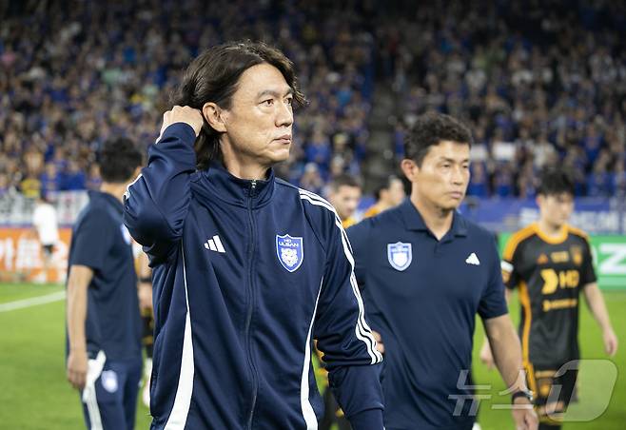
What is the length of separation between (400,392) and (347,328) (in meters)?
1.53

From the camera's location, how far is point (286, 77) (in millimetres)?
3088

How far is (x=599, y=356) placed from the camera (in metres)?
12.4

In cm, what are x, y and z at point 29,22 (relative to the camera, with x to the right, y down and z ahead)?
(-1011, -688, 3431)

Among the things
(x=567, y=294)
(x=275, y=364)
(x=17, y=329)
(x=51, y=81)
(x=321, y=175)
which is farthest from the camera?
(x=51, y=81)

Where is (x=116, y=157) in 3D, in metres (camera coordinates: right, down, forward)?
(-1.22, -0.36, 5.95)

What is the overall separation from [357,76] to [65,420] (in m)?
22.5

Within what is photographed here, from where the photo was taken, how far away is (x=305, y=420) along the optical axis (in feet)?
9.69

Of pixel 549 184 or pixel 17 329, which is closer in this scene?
pixel 549 184

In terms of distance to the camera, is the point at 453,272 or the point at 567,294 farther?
the point at 567,294

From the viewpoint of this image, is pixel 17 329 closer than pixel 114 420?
No

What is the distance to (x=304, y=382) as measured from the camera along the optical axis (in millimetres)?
2975

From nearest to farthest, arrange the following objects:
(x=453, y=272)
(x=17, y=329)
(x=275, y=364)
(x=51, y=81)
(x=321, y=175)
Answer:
(x=275, y=364) → (x=453, y=272) → (x=17, y=329) → (x=321, y=175) → (x=51, y=81)

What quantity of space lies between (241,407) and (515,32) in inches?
1207

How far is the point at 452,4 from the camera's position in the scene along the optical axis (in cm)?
3312

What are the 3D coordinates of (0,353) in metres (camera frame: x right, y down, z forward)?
(-4.20, 1.86, 12.91)

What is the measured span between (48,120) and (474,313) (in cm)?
2520

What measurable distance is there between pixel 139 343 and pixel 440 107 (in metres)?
22.7

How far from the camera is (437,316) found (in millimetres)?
4602

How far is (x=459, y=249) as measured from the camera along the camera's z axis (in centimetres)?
479

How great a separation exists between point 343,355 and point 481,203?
18.2m

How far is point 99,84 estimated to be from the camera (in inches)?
1206

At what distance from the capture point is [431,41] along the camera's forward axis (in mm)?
31203
